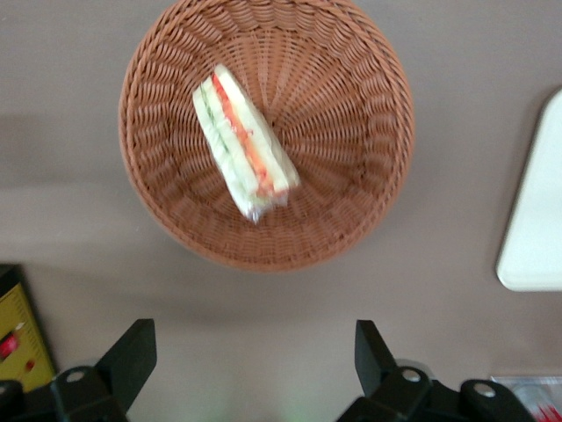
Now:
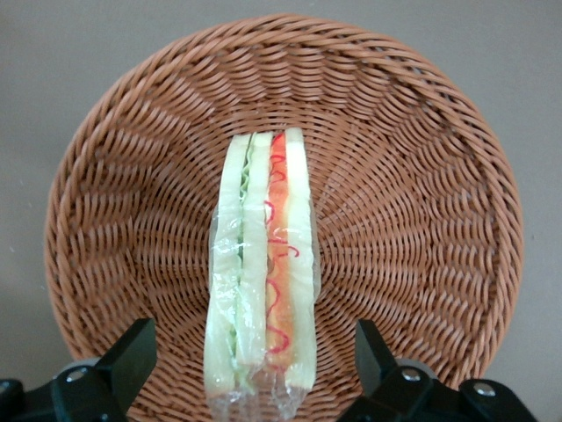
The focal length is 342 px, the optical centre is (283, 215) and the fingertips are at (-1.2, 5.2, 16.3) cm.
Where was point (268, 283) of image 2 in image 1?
[246, 155]
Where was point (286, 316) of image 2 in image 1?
[260, 164]
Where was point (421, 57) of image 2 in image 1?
out of view
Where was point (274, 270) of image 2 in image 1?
[246, 148]
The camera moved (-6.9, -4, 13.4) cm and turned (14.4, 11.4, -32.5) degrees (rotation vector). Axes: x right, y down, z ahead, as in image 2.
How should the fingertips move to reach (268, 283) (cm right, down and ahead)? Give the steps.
In image 1: (246, 155)
Lens distortion: small
With the camera's turn undone = (246, 155) rotated by (-14.4, -11.4, 32.5) degrees = (195, 207)
Shift in y = 207 - 283 = -76 px
Pixels from centre = 207 - 215 = -8 px
Depth = (focal length * move down - pixels from centre * move ahead) / shift = (342 * (-4) - (-8) * 13.4) / (-76) = (-1368 - (-107.2)) / (-76) = -1260.8 / (-76) = 16.6 cm
Right of the camera = (x - centre x) * depth / focal length = (268 - 283) * 16.6 / 342 = -0.7 cm
Down from the camera = (y - centre y) * depth / focal length = (283 - 215) * 16.6 / 342 = 3.3 cm
From the fingertips = (right, down, depth) - fingertips = (-0.7, 3.3, 16.6) - (-1.2, 5.2, 16.3) = (0.5, -1.9, 0.3) cm
Would the fingertips close on that exact spot? no
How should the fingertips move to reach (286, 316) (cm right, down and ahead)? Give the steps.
In image 1: (260, 164)
Lens distortion: small
With the camera's turn undone = (260, 164) rotated by (-14.4, -11.4, 32.5) degrees = (202, 222)
Shift in y = 222 - 316 = -94 px
Pixels from centre = 222 - 215 = 7 px
Depth = (focal length * move down - pixels from centre * move ahead) / shift = (342 * (-4) - 7 * 13.4) / (-94) = (-1368 - 93.8) / (-94) = -1461.8 / (-94) = 15.6 cm
Right of the camera = (x - centre x) * depth / focal length = (286 - 283) * 15.6 / 342 = 0.1 cm
Down from the camera = (y - centre y) * depth / focal length = (316 - 215) * 15.6 / 342 = 4.6 cm
From the fingertips = (right, down, depth) - fingertips = (0.1, 4.6, 15.6) - (-1.2, 5.2, 16.3) = (1.3, -0.6, -0.7) cm
Would the fingertips close on that exact spot? yes
